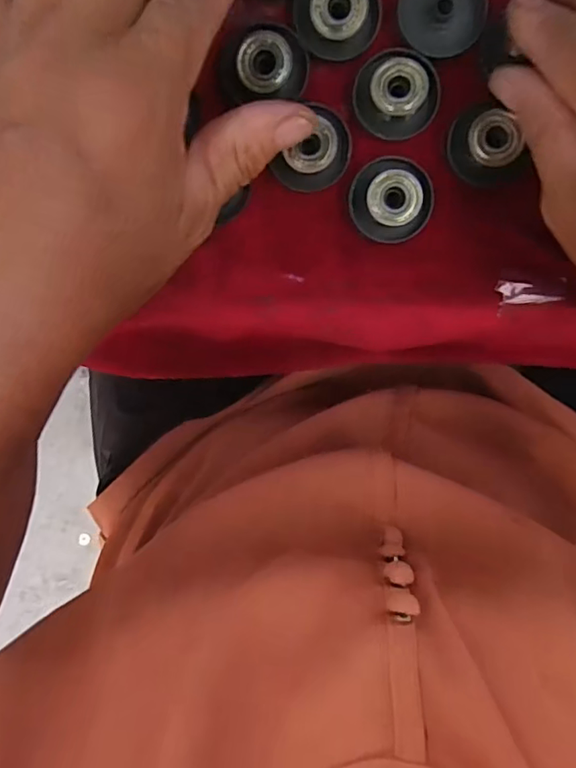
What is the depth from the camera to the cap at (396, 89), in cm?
20.3
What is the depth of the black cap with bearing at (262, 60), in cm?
20.2
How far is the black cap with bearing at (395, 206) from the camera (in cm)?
21.2
